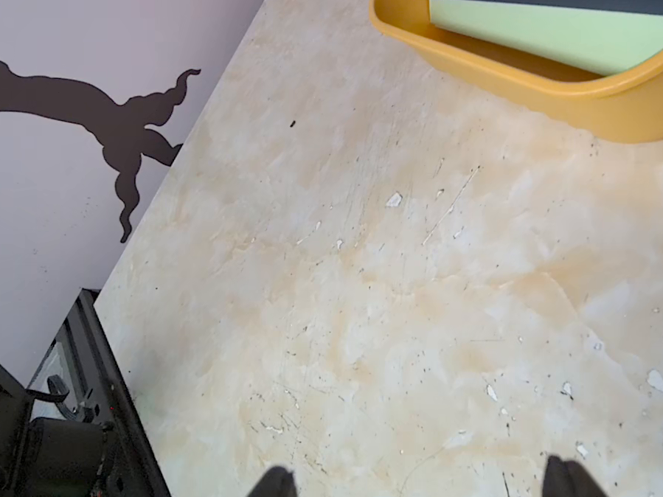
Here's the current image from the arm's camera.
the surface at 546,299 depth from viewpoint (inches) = 9.3
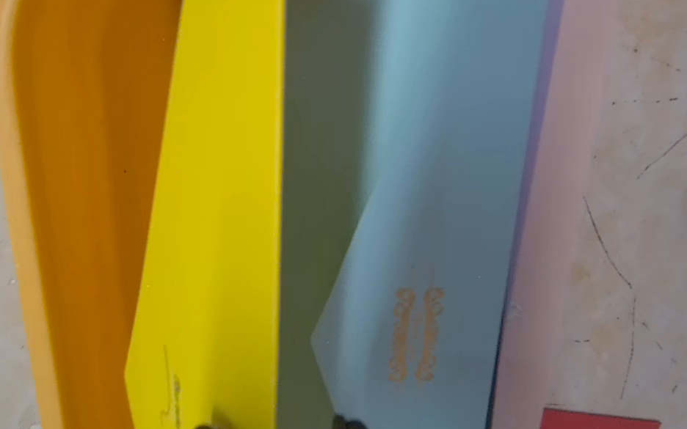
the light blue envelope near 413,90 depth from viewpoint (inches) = 5.5
